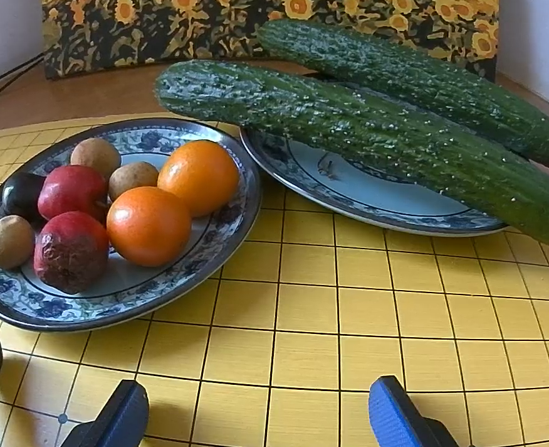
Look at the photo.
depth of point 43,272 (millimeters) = 123
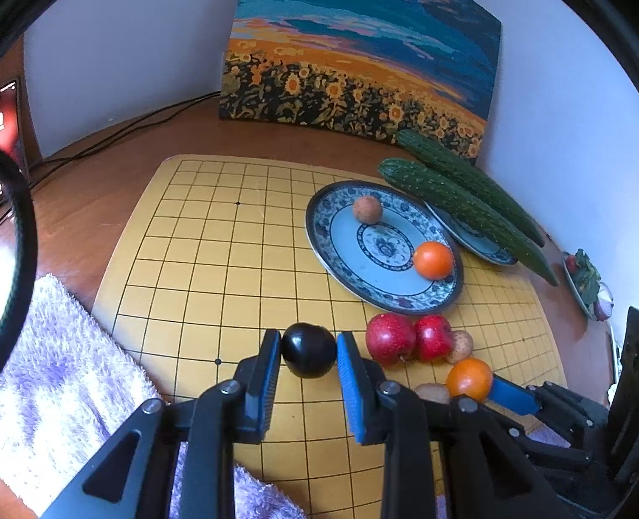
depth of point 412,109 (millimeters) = 366
